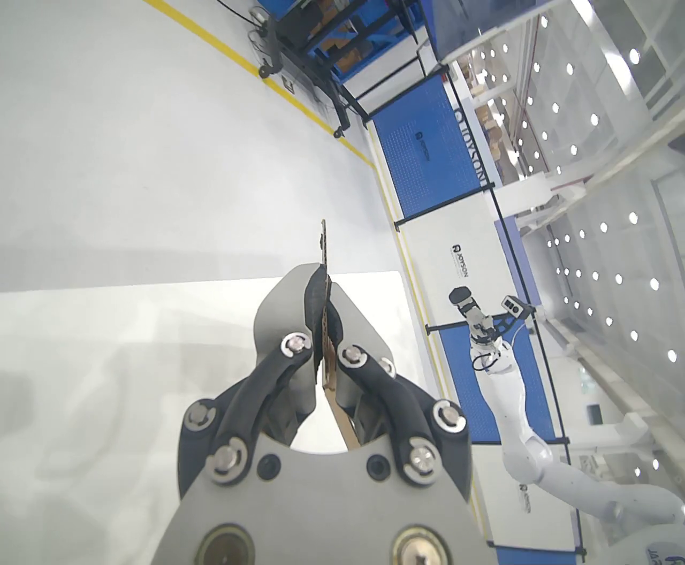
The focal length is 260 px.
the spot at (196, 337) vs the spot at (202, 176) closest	the spot at (196, 337)
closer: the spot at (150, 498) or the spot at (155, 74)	the spot at (150, 498)
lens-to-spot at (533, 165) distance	4528 mm
